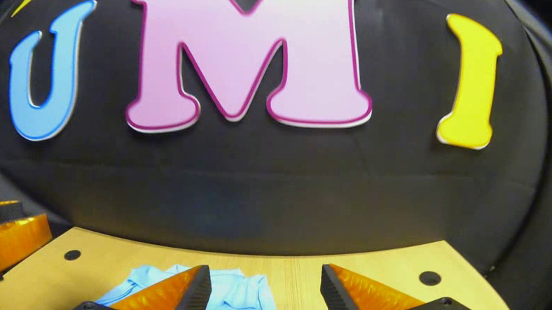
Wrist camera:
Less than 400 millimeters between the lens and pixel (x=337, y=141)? yes
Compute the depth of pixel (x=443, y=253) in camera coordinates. 256 millimeters
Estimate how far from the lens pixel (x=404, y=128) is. 212 millimeters
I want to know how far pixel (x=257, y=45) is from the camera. 182 millimeters
